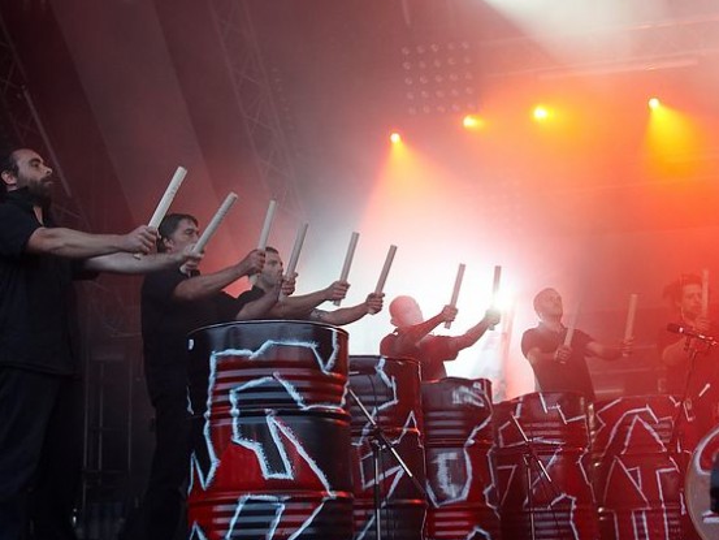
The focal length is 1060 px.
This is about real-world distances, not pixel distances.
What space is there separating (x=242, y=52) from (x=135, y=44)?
0.75m

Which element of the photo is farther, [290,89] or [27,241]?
[290,89]

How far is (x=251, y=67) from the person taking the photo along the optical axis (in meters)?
7.71

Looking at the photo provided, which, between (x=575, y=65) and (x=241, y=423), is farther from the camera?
(x=575, y=65)

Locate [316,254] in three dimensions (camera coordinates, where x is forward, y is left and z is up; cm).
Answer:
(860, 35, 13)

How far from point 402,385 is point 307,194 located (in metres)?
4.79

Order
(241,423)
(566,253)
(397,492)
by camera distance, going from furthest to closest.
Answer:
(566,253) → (397,492) → (241,423)

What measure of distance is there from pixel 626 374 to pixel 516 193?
1.76 meters

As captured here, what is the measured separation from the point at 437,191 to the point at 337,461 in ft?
19.4

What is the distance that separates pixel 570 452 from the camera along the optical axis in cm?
481

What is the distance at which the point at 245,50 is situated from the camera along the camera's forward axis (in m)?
7.61

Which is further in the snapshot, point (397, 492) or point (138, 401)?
point (138, 401)

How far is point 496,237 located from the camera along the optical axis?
29.6 feet

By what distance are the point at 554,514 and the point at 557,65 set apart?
173 inches

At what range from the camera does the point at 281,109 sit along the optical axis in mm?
7979

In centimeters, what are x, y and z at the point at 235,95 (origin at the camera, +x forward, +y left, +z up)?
(763, 89, 125)

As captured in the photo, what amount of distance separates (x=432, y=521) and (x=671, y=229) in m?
5.61

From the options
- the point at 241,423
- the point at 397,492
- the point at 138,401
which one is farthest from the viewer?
the point at 138,401

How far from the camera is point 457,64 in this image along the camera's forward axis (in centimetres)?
811

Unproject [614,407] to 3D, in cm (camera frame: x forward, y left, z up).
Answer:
(513, -123, -66)

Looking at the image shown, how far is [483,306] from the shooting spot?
29.2 ft

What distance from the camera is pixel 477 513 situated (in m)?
4.24

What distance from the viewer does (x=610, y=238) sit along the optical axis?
363 inches
